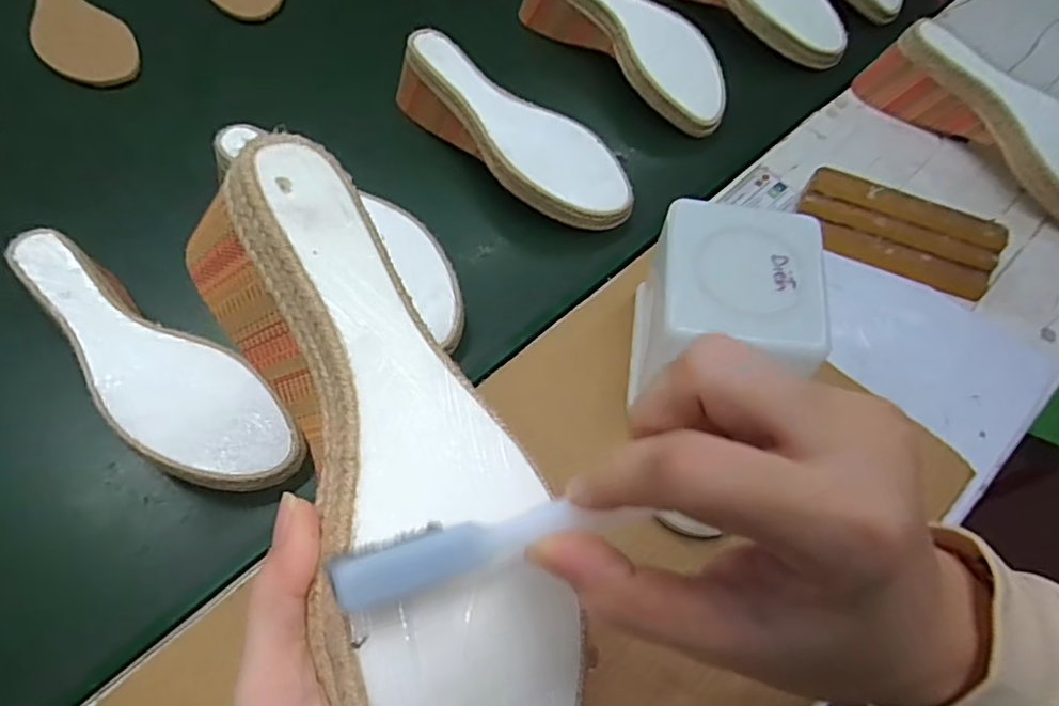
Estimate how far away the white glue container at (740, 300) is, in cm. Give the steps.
Endpoints: (630, 402), (819, 223)
Actual size ~ 17.1 cm
Size in the image = sqrt((819 - 630)**2 + (402 - 223)**2) = 260 px
Focal length ~ 610 px
Distance = focal length * actual size / size in the image = 610 * 17.1 / 260 = 40.1 cm
